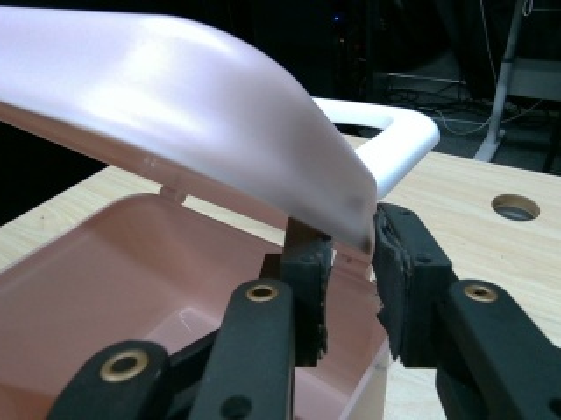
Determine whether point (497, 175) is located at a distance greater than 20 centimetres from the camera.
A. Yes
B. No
A
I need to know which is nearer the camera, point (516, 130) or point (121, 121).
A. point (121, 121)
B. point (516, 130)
A
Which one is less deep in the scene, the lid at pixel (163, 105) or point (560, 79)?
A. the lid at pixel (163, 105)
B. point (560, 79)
A
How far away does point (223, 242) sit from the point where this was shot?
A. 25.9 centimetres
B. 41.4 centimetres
A
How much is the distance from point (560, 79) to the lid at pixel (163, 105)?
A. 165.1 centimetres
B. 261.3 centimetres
A
